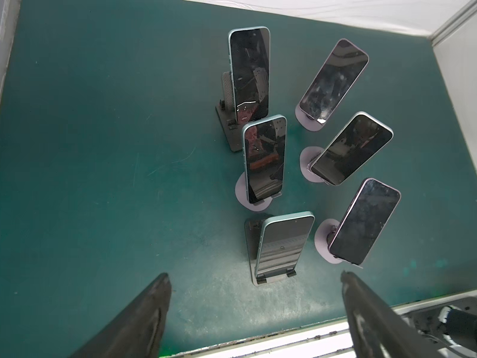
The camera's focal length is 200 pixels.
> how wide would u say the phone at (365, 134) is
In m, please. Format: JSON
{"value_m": 0.071}
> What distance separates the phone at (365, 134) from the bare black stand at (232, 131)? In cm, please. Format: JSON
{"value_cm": 26.0}
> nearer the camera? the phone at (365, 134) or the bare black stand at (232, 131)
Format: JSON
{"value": "phone"}
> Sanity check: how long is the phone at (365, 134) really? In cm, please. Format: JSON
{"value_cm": 14.2}
